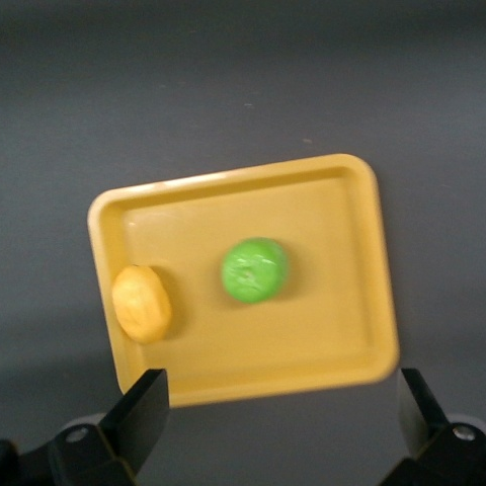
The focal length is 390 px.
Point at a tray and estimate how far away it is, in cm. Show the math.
Pixel: (324, 334)
Edges: (103, 304), (386, 263)
Apparent size = √((386 − 103)² + (304 − 263)²) = 286 px
Actual size ≈ 32.3 cm
Distance from the camera = focal length × actual size / apparent size = 390 × 32.3 / 286 = 44.0 cm
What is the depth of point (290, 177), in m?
0.45
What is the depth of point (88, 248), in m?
0.47
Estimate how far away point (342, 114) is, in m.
0.46
